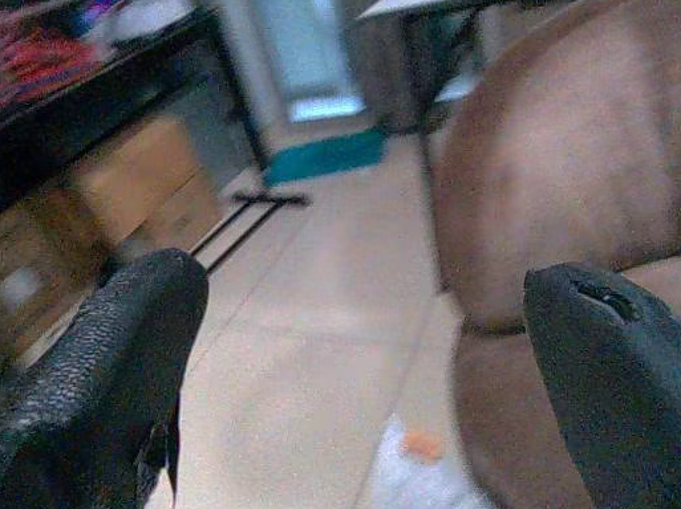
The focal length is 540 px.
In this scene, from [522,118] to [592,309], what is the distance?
64.7 centimetres

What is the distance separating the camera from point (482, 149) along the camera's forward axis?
2.196 feet

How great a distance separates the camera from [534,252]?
68.2 cm

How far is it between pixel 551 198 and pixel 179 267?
0.663 meters

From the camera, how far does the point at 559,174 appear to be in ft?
2.254

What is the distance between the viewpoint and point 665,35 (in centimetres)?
69.3

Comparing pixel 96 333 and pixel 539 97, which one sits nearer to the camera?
pixel 96 333

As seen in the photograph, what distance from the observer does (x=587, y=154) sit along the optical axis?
0.700 metres

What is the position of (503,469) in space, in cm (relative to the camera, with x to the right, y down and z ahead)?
(17.8, 23.4, 60.2)

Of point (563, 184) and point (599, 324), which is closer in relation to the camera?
point (599, 324)

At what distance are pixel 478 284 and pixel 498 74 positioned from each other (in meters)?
0.279

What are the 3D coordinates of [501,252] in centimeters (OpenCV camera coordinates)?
(19.5, -0.3, 66.7)

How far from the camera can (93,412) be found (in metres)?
0.061

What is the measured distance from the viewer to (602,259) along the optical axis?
758 millimetres

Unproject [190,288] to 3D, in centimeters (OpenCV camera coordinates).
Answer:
(-2.6, 0.6, 9.6)

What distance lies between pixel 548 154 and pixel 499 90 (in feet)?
0.338

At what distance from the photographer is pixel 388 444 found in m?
0.668

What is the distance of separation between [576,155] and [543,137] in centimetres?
5.5

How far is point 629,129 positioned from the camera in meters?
0.709

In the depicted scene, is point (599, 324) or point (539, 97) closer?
point (599, 324)

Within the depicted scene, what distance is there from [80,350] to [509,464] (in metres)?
0.618
